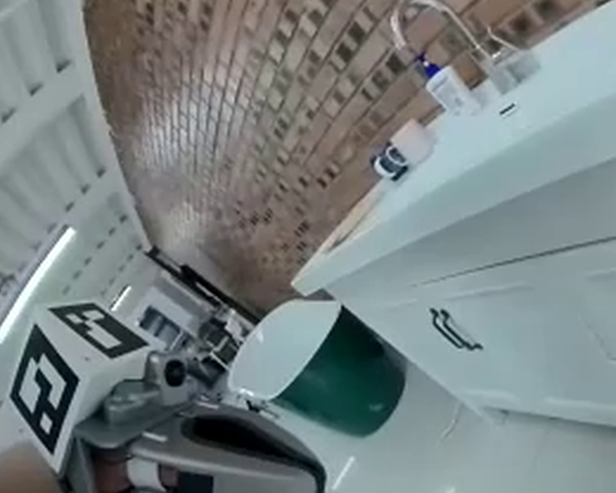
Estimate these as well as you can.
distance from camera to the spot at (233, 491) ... 19.5 cm.
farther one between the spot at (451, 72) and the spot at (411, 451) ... The spot at (411, 451).
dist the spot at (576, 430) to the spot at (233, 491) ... 92.6 cm.
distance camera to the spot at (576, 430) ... 66.2 cm.
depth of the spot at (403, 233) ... 52.1 cm.
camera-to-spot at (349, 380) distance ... 159.2 cm.
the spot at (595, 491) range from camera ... 49.5 cm.
